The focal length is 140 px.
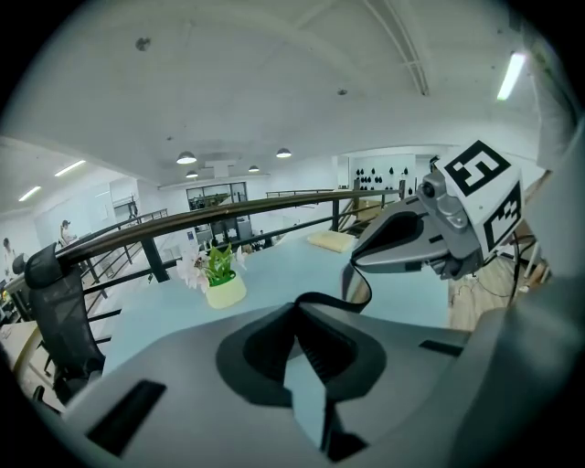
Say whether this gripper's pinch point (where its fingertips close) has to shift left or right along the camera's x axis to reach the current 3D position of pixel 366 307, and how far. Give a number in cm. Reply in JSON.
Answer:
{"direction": "right", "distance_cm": 19.2}

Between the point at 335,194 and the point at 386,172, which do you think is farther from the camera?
the point at 386,172

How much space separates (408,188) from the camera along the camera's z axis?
3.876 metres

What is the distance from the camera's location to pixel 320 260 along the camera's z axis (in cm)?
57.9

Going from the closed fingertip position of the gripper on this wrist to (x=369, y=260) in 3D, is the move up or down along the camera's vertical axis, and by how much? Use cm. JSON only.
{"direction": "up", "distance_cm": 2.5}

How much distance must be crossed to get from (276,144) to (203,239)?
5397 millimetres

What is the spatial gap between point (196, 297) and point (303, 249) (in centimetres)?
50.4

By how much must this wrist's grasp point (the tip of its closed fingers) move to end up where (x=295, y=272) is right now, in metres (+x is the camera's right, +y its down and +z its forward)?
(0.005, 0.091, 0.398)

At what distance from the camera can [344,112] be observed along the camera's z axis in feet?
9.195

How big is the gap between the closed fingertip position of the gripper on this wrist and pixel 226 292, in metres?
0.322

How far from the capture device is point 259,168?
5915mm

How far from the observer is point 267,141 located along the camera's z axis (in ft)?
14.327

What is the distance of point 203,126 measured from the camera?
262.5 cm

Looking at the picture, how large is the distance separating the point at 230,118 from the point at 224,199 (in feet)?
12.342

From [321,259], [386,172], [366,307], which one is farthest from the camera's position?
[386,172]

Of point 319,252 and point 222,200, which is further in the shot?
point 222,200

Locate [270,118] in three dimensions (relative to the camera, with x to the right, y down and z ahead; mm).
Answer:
(-603, -3193, 3060)

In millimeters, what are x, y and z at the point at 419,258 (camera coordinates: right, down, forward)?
(118, 22, 100)

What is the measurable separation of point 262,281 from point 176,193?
668.6 cm

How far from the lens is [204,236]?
6.006m

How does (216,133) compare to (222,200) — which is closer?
(216,133)

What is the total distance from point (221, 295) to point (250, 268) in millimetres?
218

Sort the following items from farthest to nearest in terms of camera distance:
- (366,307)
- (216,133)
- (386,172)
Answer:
1. (386,172)
2. (216,133)
3. (366,307)

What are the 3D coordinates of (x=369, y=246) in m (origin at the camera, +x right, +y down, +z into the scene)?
(0.093, 0.014, 0.152)

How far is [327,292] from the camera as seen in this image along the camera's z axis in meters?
0.396

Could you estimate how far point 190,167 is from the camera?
4.321 m

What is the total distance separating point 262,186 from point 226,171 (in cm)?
191.7
